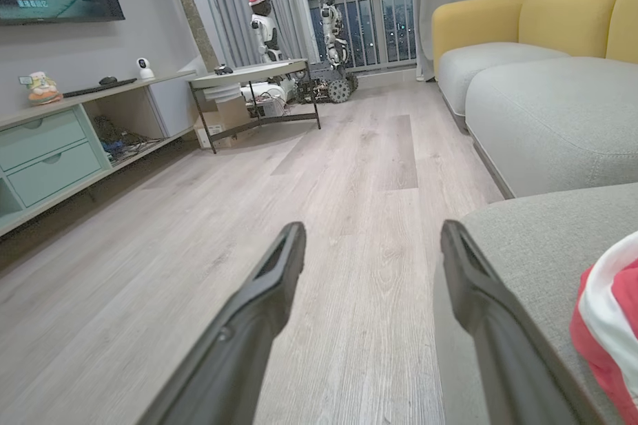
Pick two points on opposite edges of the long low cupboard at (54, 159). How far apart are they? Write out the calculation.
Physical size ≈ 36.9 cm
Edges: (26, 108), (73, 193)
Size in pixels = √((73 − 26)² + (193 − 108)²) = 97 px
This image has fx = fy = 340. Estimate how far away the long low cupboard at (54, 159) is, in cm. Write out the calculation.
Depth = focal length × physical size ÷ size in pixels = 340 × 36.9 ÷ 97 = 129.3 cm
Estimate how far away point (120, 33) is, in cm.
210.6
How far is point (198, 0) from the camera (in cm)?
288.8
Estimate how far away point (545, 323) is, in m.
0.277
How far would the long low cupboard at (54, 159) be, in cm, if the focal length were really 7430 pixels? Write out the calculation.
Depth = focal length × physical size ÷ size in pixels = 7430 × 36.9 ÷ 97 = 2826.5 cm
